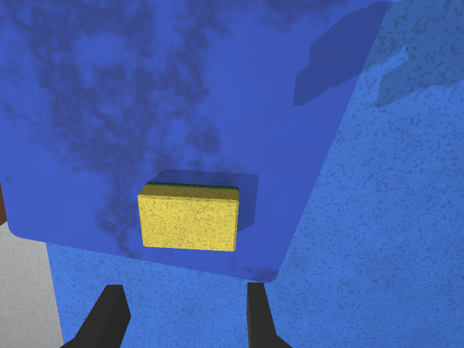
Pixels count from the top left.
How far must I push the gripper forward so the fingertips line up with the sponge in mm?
109 mm.

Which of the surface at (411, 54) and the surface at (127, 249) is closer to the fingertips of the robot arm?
The surface at (127, 249).

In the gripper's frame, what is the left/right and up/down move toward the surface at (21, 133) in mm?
Left 165 mm, up 36 mm.

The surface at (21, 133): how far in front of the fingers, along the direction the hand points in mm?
143 mm.

